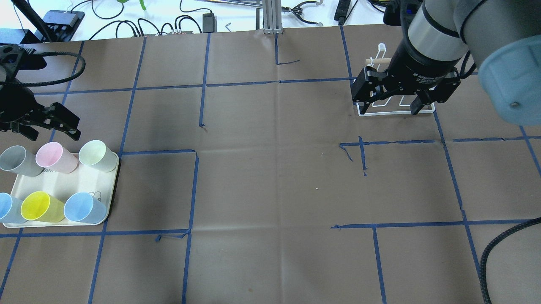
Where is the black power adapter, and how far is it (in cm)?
(209, 20), 121.6 cm
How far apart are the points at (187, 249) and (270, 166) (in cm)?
31.8
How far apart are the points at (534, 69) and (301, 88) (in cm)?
77.6
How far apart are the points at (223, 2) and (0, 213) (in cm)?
105.3
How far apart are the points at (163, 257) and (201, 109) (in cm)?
45.6
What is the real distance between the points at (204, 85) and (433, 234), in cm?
81.0
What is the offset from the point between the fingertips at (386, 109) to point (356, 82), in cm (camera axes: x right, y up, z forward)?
-7.6, 3.0, -7.5
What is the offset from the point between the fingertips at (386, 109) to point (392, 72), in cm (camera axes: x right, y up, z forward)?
-3.6, 3.6, -11.1
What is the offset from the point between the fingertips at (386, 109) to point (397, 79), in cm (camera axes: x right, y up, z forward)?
-3.0, 2.5, -11.7
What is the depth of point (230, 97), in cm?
96.7
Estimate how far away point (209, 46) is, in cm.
105.8
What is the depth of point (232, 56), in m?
1.04
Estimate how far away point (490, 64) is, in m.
0.24
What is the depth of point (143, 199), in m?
0.84
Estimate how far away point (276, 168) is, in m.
0.86
